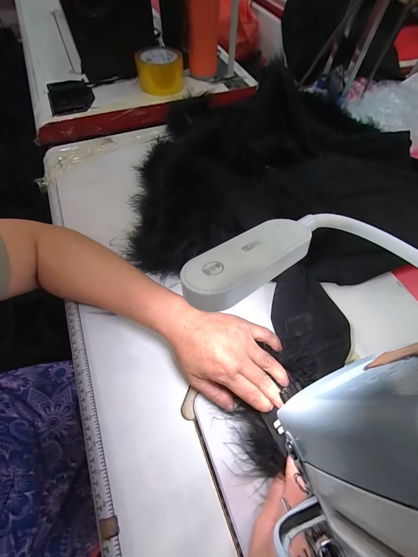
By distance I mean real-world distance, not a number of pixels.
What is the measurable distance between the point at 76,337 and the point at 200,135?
358 mm

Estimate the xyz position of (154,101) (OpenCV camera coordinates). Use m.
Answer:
(-0.127, -0.411, 0.523)

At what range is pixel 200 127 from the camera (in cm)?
38.3

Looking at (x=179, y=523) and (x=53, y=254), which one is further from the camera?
(x=53, y=254)

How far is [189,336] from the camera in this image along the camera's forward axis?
23.8 centimetres

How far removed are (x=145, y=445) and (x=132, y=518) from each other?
0.054 metres

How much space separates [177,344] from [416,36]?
1.333 m

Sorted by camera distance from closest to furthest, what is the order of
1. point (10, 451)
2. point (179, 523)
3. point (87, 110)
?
point (179, 523), point (10, 451), point (87, 110)

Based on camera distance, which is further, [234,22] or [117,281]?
[234,22]

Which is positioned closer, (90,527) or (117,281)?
(117,281)

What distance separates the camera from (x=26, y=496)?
0.965ft

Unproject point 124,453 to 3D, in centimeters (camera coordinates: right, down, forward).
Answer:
(-8.4, 17.5, 22.4)

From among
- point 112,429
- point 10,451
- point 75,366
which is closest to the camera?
point 112,429

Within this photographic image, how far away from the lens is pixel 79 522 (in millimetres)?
310

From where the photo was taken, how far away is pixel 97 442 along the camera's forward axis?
234 mm

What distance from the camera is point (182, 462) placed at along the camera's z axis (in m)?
0.223

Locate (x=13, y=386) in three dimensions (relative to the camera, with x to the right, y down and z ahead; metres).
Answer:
(-0.330, 0.182, 0.380)

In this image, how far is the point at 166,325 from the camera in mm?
243

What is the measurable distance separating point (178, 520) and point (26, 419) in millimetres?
300

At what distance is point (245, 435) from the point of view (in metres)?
0.232

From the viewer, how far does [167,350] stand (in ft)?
0.901

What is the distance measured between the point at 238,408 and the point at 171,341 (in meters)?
0.102

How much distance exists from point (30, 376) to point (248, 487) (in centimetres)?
41.4
